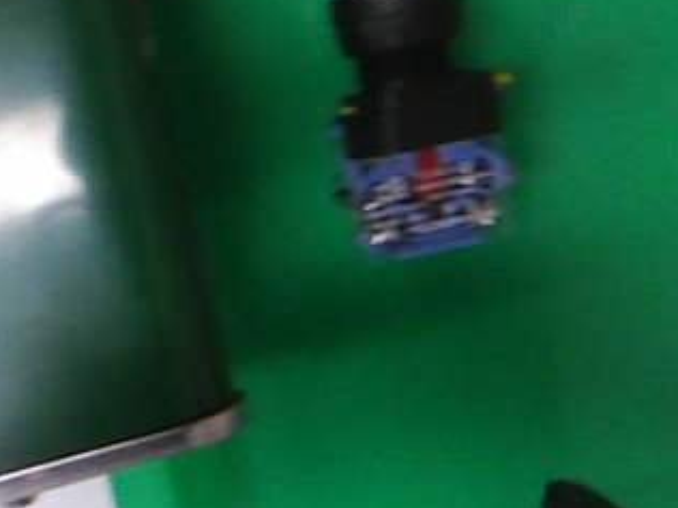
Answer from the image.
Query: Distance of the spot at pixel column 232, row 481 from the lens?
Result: 259 millimetres
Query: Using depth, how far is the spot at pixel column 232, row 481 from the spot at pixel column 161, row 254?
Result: 90 millimetres
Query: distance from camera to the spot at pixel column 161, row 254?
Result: 189 millimetres
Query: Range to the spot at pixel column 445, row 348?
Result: 266 millimetres
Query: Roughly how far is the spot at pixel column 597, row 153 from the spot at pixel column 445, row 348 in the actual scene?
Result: 60 millimetres
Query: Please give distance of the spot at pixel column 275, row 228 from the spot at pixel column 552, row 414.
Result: 84 millimetres
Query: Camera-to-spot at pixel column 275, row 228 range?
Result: 257 millimetres
